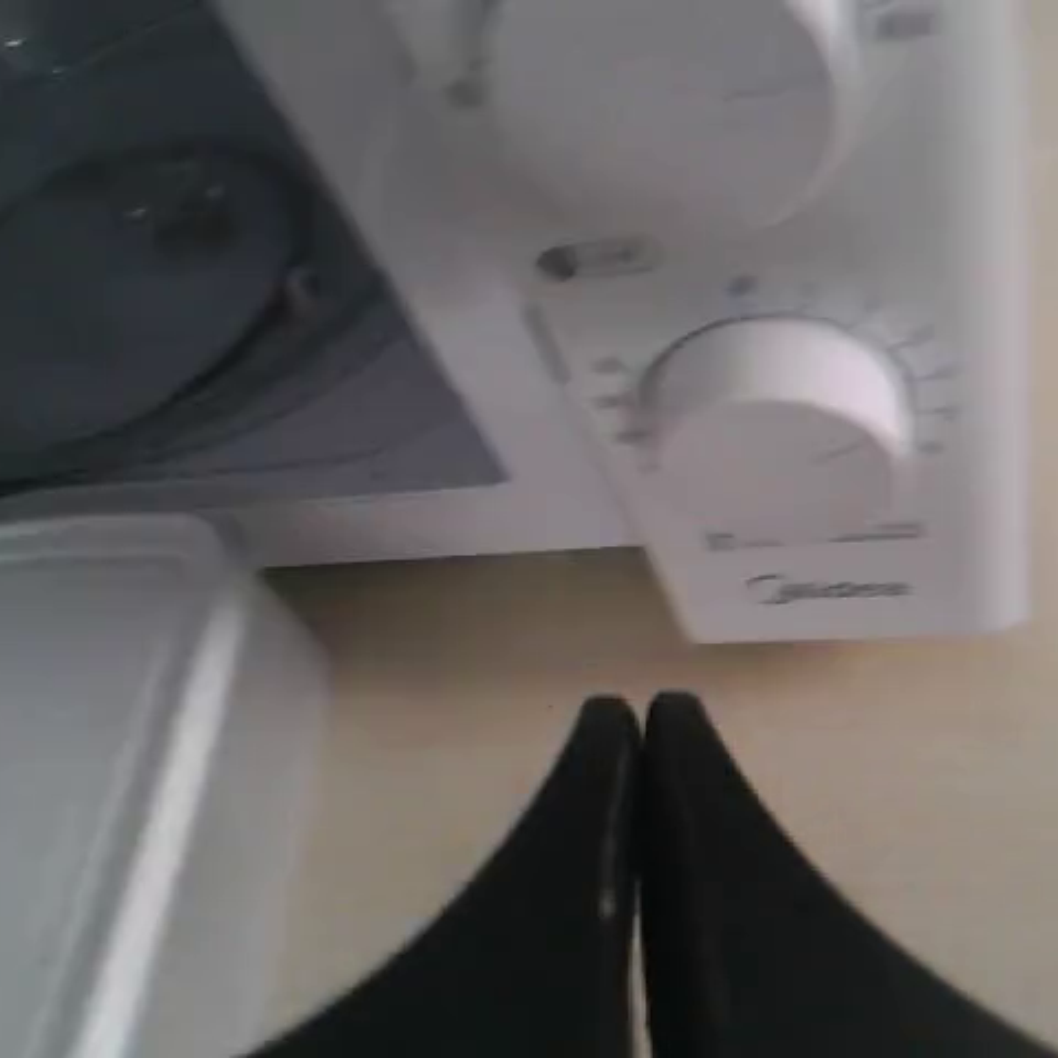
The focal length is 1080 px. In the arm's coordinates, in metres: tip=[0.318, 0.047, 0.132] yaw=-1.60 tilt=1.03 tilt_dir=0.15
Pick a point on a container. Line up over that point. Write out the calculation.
Container: pixel (82, 752)
Going straight down, the gripper lands at: (820, 1036)
Gap right in the picture ≈ -0.165 m
Gap up in the picture ≈ 0.059 m
Picture right, in the arm's axes = (cos(yaw), sin(yaw)) = (cos(-1.60), sin(-1.60)) = (-0.029, -1.000)
Picture up, in the arm's axes = (-sin(yaw), cos(yaw)) = (1.000, -0.029)
Move = gap right × picture right + gap up × picture up = -0.165 × (-0.029, -1.000) + 0.059 × (1.000, -0.029) = (0.064, 0.163) m
Target = tip + move = (0.318, 0.047) + (0.064, 0.163) = (0.382, 0.210) m
Distance to move = √(0.064² + 0.163²) = 0.175 m
Already lined up (within 0.02 m)? 0.175 ≥ 0.02, so no
